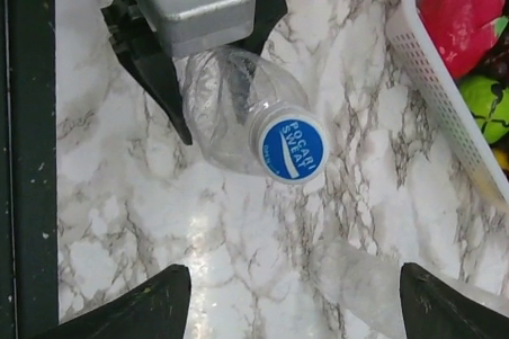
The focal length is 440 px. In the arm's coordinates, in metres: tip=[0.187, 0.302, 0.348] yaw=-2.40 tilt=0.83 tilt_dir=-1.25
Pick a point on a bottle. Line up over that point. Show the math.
Bottle: pixel (252, 124)
Where the gripper would land: (172, 196)
Gap right in the picture ≈ 0.003 m
Gap up in the picture ≈ 0.053 m
Picture right, in the arm's axes = (cos(yaw), sin(yaw)) = (cos(-2.40), sin(-2.40)) = (-0.737, -0.675)
Picture up, in the arm's axes = (-sin(yaw), cos(yaw)) = (0.675, -0.737)
Move = gap right × picture right + gap up × picture up = 0.003 × (-0.737, -0.675) + 0.053 × (0.675, -0.737) = (0.034, -0.041) m
Target = tip + move = (0.187, 0.302) + (0.034, -0.041) = (0.221, 0.261) m
Length of the move = √(0.034² + (-0.041)²) = 0.053 m
Already lined up (within 0.02 m)? 0.053 ≥ 0.02, so no
